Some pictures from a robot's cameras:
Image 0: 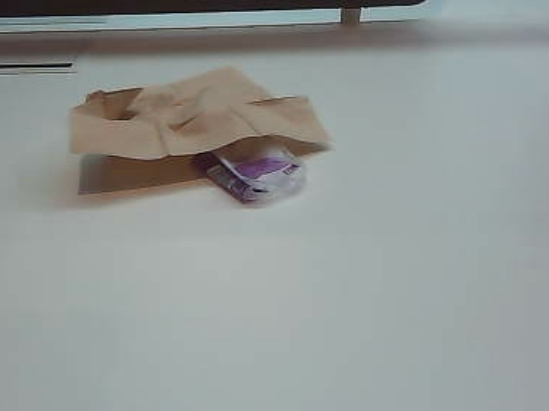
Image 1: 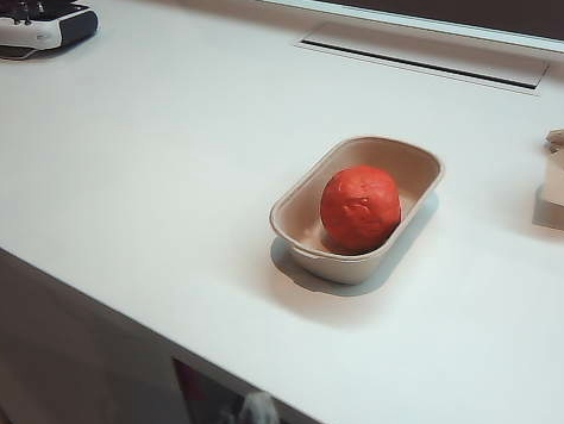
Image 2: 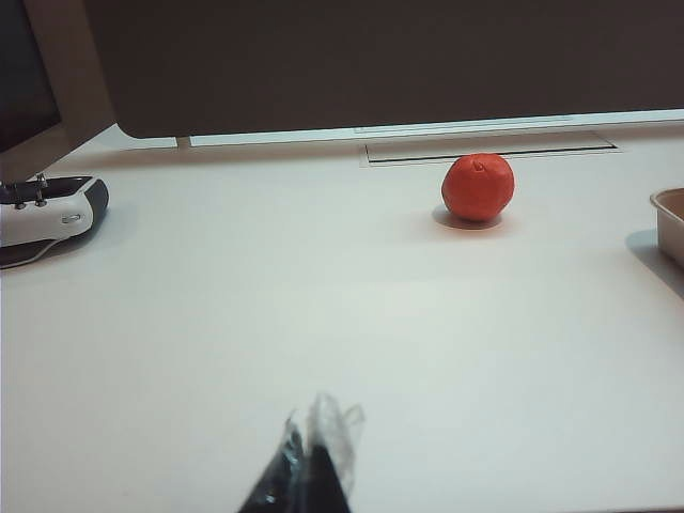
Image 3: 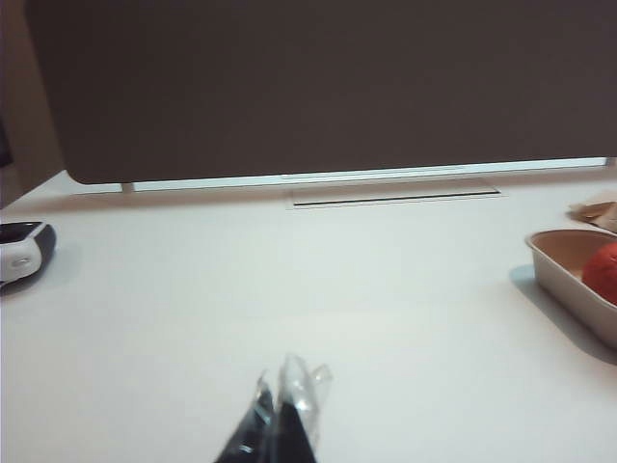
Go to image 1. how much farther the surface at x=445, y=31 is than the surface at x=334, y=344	468 mm
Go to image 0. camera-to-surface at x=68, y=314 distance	347 mm
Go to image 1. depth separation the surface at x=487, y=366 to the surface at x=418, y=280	69 mm
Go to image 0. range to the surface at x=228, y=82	622 mm
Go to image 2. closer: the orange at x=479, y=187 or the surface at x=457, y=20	The orange at x=479, y=187
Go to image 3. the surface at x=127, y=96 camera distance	777 mm
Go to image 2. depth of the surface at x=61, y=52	2035 mm
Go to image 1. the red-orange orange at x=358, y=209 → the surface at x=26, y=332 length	616 mm
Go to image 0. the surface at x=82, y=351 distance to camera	324 mm
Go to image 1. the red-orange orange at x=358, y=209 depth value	454 mm
